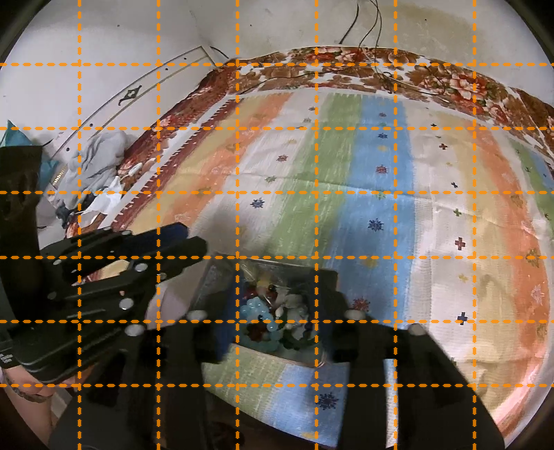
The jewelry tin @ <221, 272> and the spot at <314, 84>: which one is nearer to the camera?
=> the jewelry tin @ <221, 272>
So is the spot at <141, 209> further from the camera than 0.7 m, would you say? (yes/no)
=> no
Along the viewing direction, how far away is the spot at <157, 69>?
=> 0.734 m
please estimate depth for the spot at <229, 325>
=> 0.082 m
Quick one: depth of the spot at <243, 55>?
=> 0.947 m
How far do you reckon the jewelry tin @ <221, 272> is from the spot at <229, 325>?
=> 0.173 m
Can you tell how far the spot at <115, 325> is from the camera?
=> 0.062 m
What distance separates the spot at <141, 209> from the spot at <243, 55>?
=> 1.097 m
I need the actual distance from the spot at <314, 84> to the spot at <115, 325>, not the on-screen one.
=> 0.791 m
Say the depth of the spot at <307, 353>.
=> 0.202 m
